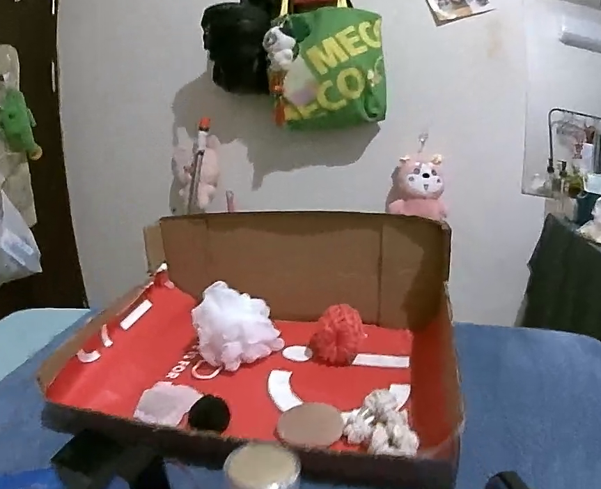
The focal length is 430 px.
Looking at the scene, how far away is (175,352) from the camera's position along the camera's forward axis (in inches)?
18.04

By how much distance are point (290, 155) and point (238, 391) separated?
43.88 inches

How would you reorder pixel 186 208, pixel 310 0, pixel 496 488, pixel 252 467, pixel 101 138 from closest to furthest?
pixel 496 488, pixel 252 467, pixel 310 0, pixel 186 208, pixel 101 138

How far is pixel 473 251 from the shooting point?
1333mm

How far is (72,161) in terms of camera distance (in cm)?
160.6

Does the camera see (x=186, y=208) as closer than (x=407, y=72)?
No

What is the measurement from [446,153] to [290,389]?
3.624 feet

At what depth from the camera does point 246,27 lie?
1116 mm

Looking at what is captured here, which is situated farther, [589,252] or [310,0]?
[310,0]

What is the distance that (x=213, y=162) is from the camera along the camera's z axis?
1.402 meters

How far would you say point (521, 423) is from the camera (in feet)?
1.037

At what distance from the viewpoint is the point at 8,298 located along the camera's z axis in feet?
4.272

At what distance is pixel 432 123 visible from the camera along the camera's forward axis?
1.270 meters

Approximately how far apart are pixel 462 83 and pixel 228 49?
700 mm

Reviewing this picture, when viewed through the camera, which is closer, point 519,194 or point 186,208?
point 519,194

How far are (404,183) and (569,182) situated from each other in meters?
0.525

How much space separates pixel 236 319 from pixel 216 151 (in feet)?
3.673

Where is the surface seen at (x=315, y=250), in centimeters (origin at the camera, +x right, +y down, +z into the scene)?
(1.7, 0.6, 49.7)

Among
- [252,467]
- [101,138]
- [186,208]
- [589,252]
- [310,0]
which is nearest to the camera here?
[252,467]

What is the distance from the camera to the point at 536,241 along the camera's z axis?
1.269 meters

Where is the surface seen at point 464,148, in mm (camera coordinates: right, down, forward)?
(504, -325, 1263)

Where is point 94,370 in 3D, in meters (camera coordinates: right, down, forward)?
(-0.213, 0.118, 0.387)

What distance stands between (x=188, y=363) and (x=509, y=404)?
1.086ft
